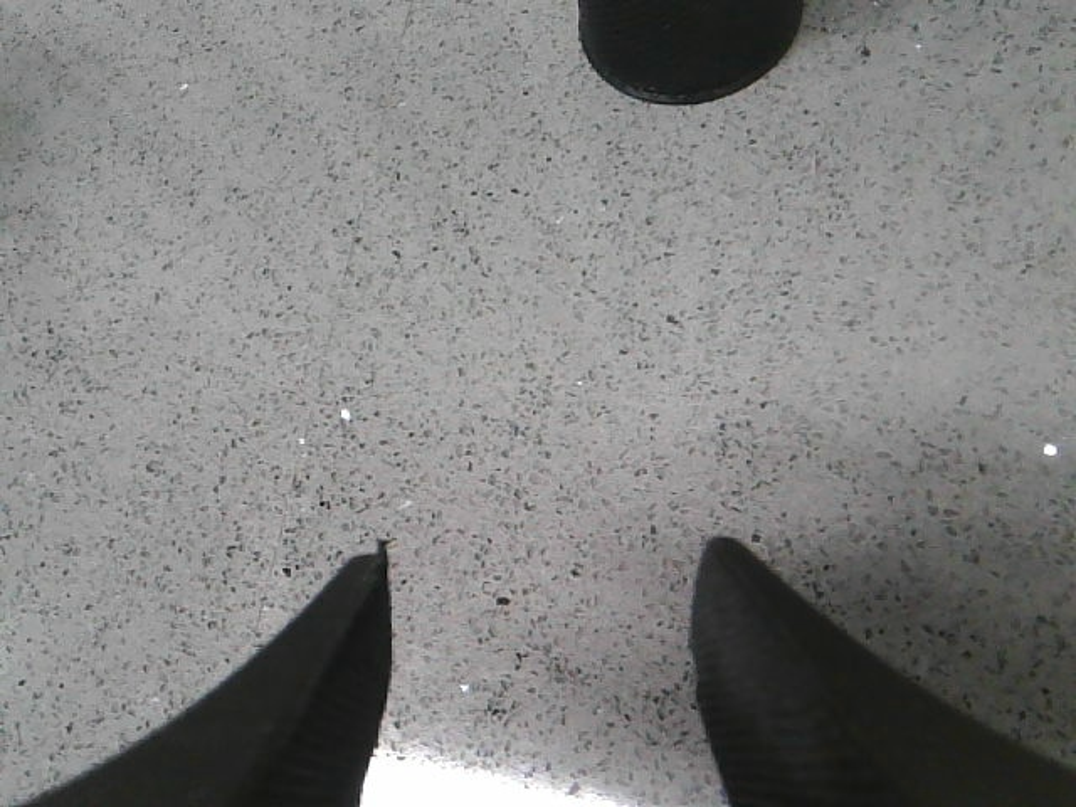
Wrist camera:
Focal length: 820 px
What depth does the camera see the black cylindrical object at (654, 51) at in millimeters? 285 mm.
